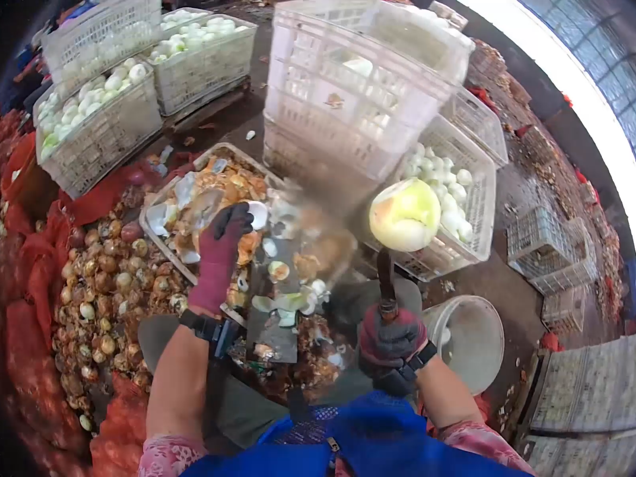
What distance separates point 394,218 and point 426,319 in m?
0.53

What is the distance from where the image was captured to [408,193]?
219 mm

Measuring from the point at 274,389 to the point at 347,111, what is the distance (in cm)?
82.2

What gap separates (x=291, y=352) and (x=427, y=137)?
886 mm

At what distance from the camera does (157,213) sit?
0.53 metres

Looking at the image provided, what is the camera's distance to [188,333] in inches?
11.26

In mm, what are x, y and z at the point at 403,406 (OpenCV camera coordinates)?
(150, 307, 348)

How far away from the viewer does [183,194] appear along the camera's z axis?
1.873 ft

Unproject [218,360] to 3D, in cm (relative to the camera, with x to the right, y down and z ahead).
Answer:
(-34.9, 41.2, 71.0)

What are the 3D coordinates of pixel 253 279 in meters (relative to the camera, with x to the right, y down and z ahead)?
(-0.143, 0.090, 0.519)

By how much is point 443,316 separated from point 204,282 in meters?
0.56

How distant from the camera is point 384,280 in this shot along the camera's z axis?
29.0 centimetres

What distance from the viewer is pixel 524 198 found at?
54.73 inches

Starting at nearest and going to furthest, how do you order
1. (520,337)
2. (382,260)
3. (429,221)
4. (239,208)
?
(429,221) < (382,260) < (239,208) < (520,337)

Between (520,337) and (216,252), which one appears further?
(520,337)

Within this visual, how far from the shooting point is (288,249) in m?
0.58

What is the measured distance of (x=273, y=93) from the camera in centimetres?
45.8

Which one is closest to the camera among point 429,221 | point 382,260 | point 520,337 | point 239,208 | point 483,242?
point 429,221

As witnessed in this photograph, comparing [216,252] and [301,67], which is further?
[301,67]

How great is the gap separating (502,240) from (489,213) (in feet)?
2.54

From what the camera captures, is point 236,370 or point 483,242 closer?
point 483,242

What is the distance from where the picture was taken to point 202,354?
0.29 metres

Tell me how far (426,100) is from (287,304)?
46.6 cm
